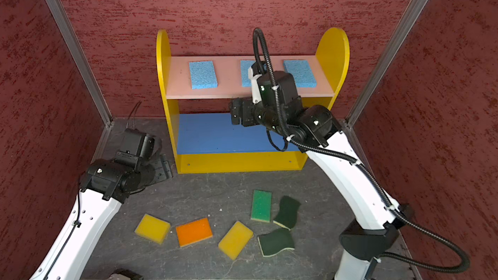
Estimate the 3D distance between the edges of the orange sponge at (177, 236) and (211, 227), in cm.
12.3
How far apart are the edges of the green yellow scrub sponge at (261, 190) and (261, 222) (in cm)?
11.6
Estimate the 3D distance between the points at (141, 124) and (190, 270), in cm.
69.9
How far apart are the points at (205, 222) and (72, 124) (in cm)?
63.3
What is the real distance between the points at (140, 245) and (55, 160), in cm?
41.8
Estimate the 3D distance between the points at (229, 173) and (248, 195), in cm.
12.2
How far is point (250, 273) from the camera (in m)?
0.813
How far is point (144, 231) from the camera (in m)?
0.869
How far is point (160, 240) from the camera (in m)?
0.855
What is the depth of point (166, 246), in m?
0.863
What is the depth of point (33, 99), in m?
0.773
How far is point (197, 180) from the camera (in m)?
1.025
